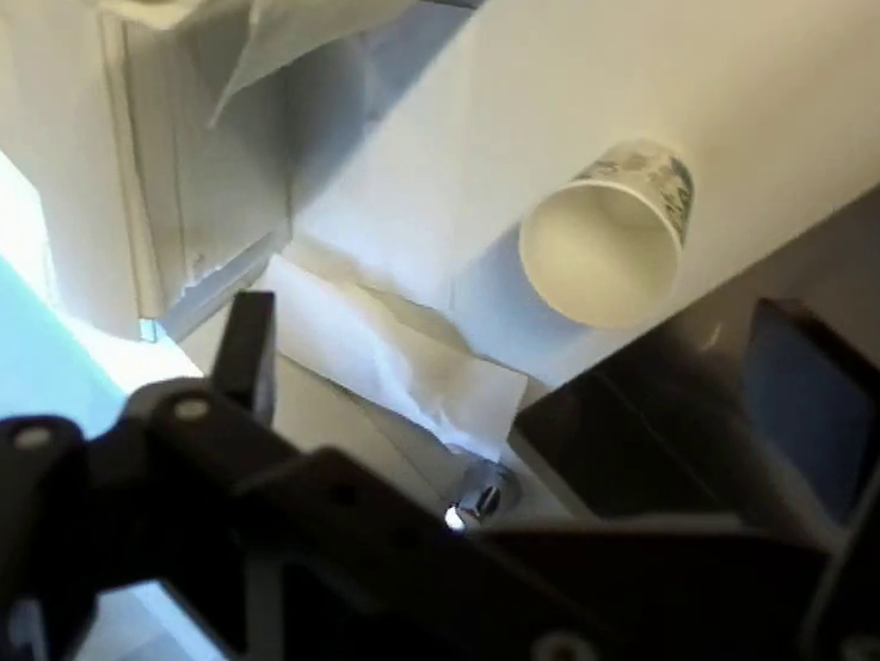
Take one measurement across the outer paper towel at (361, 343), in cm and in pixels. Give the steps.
Physical span ≈ 21.3 cm
Endpoints: (277, 298), (511, 424)
Apparent span = √((511 − 277)² + (424 − 298)²) = 266 px
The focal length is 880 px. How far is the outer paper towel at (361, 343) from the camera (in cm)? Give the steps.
Distance from the camera = focal length × physical span ÷ apparent span = 880 × 21.3 ÷ 266 = 70.5 cm
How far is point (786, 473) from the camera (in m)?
0.799
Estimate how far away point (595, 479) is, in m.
0.821
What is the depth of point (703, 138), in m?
0.535
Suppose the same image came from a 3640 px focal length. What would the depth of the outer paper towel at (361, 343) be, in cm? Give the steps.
Distance from the camera = focal length × physical span ÷ apparent span = 3640 × 21.3 ÷ 266 = 291.5 cm
